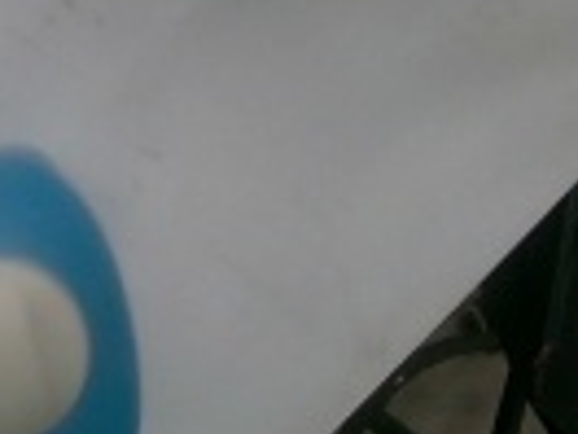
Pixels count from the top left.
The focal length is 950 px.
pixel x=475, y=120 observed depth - 0.383 m
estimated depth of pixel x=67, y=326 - 0.161 m
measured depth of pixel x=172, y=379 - 0.362 m
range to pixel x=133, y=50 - 0.349 m
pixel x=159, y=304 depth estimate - 0.359 m
